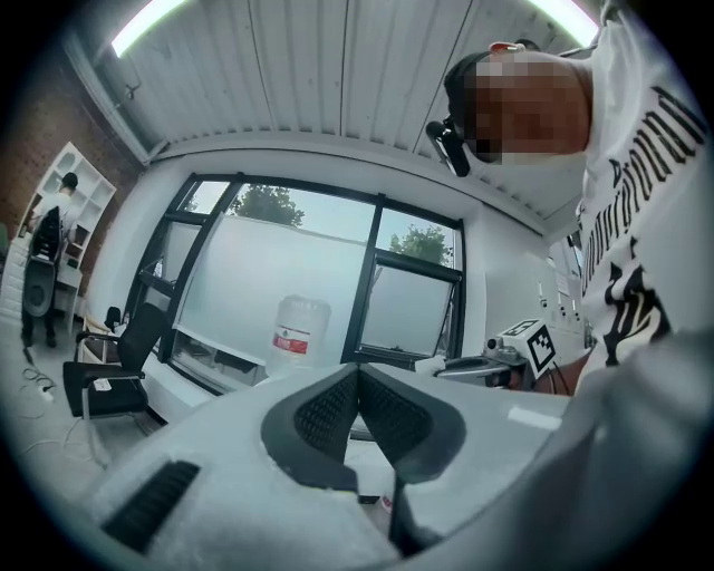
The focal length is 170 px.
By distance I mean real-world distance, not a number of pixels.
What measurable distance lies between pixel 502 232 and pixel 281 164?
2381 millimetres

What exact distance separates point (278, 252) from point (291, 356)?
1.048 m

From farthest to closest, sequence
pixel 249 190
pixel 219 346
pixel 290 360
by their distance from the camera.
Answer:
pixel 249 190
pixel 219 346
pixel 290 360

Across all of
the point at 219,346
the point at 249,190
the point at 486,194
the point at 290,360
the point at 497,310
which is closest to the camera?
the point at 290,360

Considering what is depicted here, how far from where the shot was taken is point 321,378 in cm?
8.0

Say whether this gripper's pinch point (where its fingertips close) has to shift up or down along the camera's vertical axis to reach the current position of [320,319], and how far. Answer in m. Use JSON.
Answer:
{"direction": "down", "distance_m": 0.130}

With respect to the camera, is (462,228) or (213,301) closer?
(213,301)

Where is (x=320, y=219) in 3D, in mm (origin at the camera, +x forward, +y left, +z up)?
(1564, 355, 606)

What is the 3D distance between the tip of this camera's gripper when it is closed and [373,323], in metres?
1.354

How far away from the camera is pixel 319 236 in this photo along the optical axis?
4.936ft

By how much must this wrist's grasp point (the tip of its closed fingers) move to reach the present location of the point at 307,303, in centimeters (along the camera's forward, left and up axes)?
(66.0, 24.2, -5.3)

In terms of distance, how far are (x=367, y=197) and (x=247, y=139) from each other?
145.1 cm

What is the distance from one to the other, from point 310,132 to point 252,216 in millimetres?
1050

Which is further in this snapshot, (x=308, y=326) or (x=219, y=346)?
(x=219, y=346)

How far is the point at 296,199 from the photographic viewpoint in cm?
161.8

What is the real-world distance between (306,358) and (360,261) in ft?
3.148

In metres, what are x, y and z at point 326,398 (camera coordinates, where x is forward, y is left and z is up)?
(0.069, 0.014, -0.055)

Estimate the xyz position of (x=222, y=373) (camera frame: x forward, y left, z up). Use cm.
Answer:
(121.1, 125.8, -86.0)

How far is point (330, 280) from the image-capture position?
1.400 metres

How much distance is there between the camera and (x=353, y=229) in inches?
61.25

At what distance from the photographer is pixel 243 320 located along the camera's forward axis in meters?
1.252

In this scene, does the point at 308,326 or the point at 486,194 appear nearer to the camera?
the point at 308,326

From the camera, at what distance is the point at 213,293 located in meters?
1.282

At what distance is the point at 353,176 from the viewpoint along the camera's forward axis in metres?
1.522

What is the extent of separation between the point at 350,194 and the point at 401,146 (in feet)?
2.289

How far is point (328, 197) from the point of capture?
1.647m

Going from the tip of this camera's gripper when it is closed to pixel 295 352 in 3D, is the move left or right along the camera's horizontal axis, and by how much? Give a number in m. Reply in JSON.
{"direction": "left", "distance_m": 0.282}
